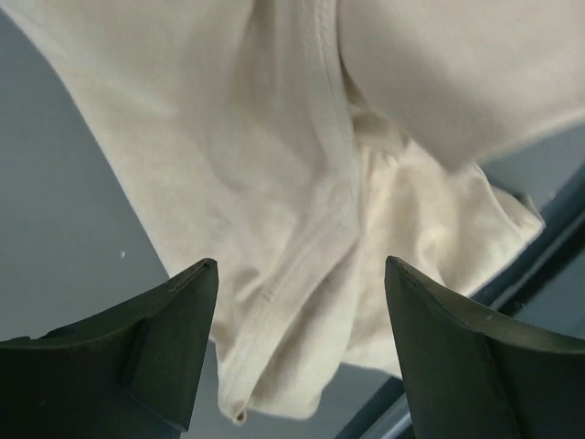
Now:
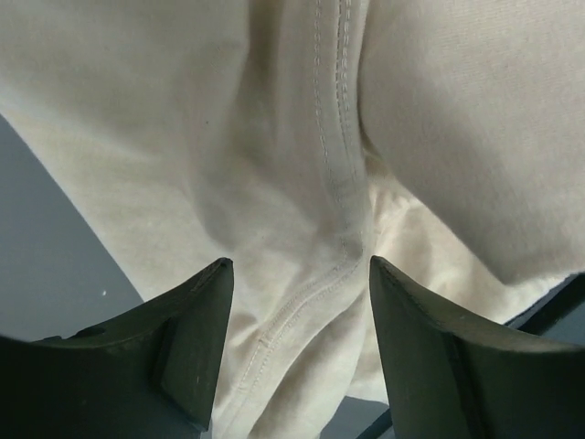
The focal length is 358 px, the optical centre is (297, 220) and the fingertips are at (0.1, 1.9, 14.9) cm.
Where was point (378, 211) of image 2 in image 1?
[370, 169]
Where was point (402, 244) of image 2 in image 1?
[393, 202]
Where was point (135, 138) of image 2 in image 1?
[159, 90]
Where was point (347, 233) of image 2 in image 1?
[339, 183]
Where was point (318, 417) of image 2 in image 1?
[318, 374]
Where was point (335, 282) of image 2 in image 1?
[330, 230]
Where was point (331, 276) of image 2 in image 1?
[326, 224]
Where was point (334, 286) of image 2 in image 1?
[328, 235]
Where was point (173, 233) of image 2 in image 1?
[187, 188]
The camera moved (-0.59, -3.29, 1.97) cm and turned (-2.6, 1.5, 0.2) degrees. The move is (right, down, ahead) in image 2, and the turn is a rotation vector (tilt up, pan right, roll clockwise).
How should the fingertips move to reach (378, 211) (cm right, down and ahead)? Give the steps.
Same point in image 1: (370, 169)
Lens distortion: small
With the camera's turn undone = (370, 169) rotated by (2.6, -1.5, -0.2) degrees = (361, 152)
Shift in y = 152 - 211 = -59 px
Pixels from centre = 152 - 220 = -68 px
Depth = (focal length * move down - pixels from centre * move ahead) / shift = (358 * (-3.29) - (-68) * 1.97) / (-59) = (-1177.82 - (-133.96)) / (-59) = -1043.86 / (-59) = 17.7 cm
Right of the camera = (x - centre x) * depth / focal length = (378 - 297) * 17.7 / 358 = 4.0 cm
Down from the camera = (y - centre y) * depth / focal length = (211 - 220) * 17.7 / 358 = -0.4 cm
From the fingertips = (right, down, depth) - fingertips = (4.0, -0.4, 17.7) - (0.1, 1.9, 14.9) = (3.9, -2.3, 2.8) cm
Would closing now pinch that exact spot? no
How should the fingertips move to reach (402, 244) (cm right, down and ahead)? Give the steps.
Same point in image 1: (393, 202)
Lens distortion: small
With the camera's turn undone = (393, 202) rotated by (2.6, -1.5, -0.2) degrees = (383, 186)
Shift in y = 186 - 244 = -58 px
Pixels from centre = 186 - 220 = -34 px
Depth = (focal length * move down - pixels from centre * move ahead) / shift = (358 * (-3.29) - (-34) * 1.97) / (-58) = (-1177.82 - (-66.98)) / (-58) = -1110.84 / (-58) = 19.2 cm
Right of the camera = (x - centre x) * depth / focal length = (402 - 297) * 19.2 / 358 = 5.6 cm
Down from the camera = (y - centre y) * depth / focal length = (244 - 220) * 19.2 / 358 = 1.3 cm
From the fingertips = (right, down, depth) - fingertips = (5.6, 1.3, 19.2) - (0.1, 1.9, 14.9) = (5.5, -0.6, 4.3) cm
Would closing now pinch that exact spot? no
